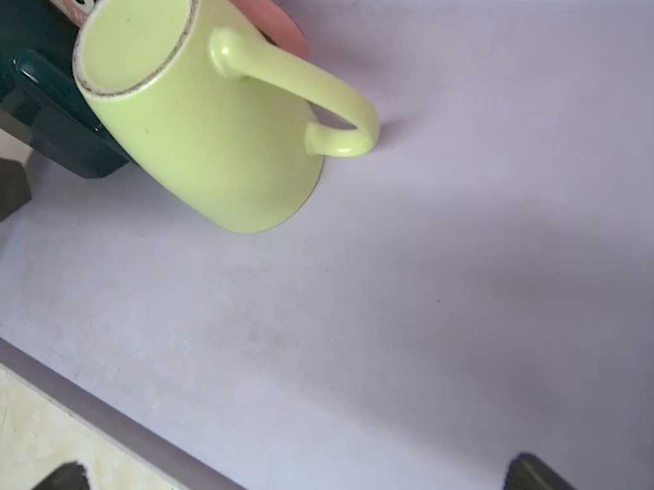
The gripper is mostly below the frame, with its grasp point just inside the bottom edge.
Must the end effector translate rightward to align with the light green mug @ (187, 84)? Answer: No.
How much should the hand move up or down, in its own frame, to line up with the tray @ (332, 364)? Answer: 5.1cm down.
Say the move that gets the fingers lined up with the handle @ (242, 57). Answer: 2.1cm to the left / 7.3cm up.
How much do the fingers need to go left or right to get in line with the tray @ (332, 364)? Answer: 1.5cm to the right.
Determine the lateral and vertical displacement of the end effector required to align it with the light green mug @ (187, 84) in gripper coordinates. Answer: 4.1cm to the left / 6.5cm up.
